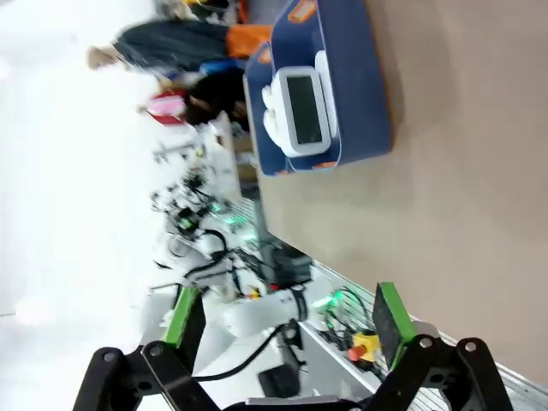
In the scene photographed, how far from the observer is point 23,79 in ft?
10.852

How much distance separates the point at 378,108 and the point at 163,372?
414 millimetres

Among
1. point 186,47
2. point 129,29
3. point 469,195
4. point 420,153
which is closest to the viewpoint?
point 469,195

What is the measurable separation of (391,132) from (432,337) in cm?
37.5

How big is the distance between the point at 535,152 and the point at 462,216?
0.127 metres

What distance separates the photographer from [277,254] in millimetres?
2194

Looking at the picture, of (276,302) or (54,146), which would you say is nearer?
(276,302)

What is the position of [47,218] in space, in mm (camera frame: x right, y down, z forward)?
(-3539, 112, 3927)

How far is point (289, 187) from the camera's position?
867mm

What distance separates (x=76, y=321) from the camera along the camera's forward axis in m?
4.330

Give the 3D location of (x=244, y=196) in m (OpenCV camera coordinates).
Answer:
(-0.225, -0.112, 2.309)

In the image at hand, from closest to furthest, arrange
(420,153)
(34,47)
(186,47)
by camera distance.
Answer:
(420,153), (186,47), (34,47)

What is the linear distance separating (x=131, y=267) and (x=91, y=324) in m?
1.335

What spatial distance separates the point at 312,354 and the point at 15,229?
16.054ft

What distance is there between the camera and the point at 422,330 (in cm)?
10.4

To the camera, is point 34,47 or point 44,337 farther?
point 44,337

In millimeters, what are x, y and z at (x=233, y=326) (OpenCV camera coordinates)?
(-132, 367, 939)

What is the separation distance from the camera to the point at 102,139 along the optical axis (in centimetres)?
415.8

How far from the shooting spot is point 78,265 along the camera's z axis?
426.6 centimetres

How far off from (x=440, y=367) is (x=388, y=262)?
0.422 meters

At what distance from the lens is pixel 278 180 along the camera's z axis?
945 millimetres

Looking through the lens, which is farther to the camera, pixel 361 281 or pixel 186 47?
pixel 186 47

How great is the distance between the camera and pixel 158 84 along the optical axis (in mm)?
4314
